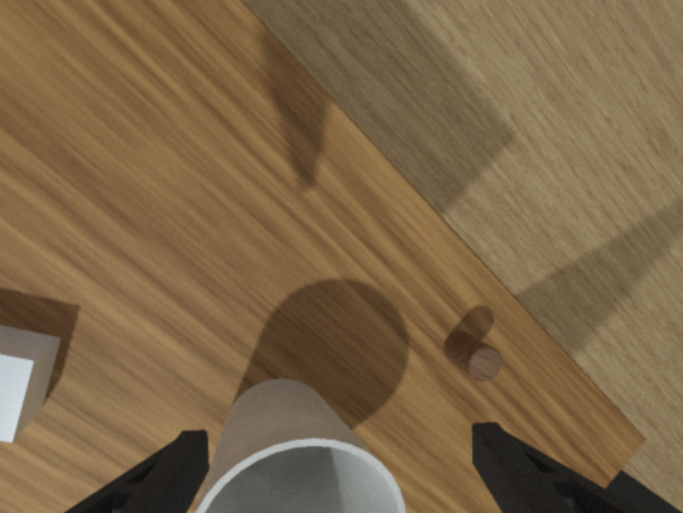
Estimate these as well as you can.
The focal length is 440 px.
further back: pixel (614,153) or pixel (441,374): pixel (614,153)
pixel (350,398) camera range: 27.1 centimetres
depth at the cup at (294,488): 25.3 centimetres
